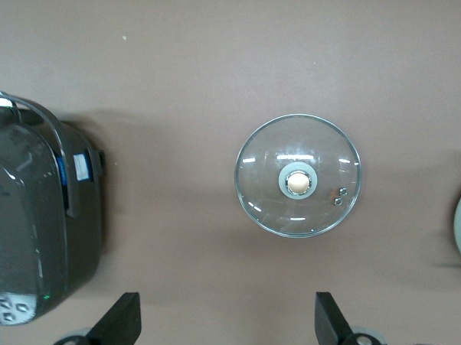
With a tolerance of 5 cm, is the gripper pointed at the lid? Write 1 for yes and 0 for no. 0
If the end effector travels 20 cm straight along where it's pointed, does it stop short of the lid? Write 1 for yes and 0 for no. 1
